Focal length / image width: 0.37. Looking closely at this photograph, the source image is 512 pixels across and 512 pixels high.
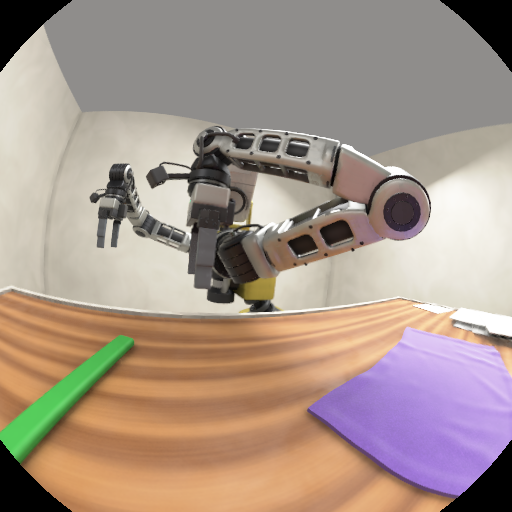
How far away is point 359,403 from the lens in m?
0.12

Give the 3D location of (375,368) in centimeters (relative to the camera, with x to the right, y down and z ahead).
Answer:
(15.0, 14.1, 17.6)

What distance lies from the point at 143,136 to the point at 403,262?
310.2cm

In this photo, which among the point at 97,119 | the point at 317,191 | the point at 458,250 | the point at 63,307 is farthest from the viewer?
the point at 317,191

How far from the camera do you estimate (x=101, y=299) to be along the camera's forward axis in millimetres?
1451

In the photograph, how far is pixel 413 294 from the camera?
1.44m

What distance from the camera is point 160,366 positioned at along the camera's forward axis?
0.16 metres

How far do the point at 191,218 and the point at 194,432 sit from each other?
8.77 inches

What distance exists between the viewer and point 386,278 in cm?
178.1

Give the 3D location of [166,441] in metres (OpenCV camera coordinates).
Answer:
(-0.060, 0.125, 0.073)

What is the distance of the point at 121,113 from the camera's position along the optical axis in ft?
4.40

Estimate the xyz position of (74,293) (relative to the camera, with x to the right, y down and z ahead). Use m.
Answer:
(-1.893, 0.391, 1.306)

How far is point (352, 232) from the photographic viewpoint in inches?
8.81

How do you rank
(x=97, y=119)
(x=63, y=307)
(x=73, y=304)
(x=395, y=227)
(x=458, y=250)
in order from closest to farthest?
(x=395, y=227), (x=63, y=307), (x=73, y=304), (x=458, y=250), (x=97, y=119)

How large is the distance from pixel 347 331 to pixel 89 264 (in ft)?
7.01

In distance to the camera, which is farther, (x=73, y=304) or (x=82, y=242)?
(x=82, y=242)

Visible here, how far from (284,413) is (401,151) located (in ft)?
8.59

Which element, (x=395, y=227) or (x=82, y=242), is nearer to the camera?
(x=395, y=227)

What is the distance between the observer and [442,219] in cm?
117.9

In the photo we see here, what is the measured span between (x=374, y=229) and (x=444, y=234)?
1917 millimetres

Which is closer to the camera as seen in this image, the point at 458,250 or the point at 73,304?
the point at 73,304

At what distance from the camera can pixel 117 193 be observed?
1.323 ft

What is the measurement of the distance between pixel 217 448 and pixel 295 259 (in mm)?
263
